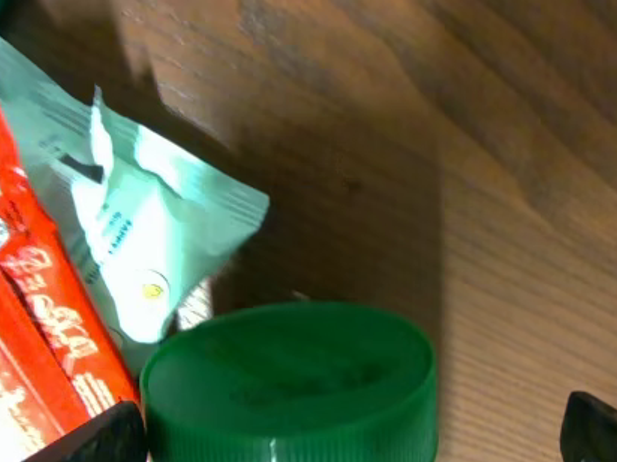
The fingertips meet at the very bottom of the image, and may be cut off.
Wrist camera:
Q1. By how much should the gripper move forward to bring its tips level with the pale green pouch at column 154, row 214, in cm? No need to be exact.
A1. 4

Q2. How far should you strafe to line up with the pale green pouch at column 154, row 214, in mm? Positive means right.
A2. -44

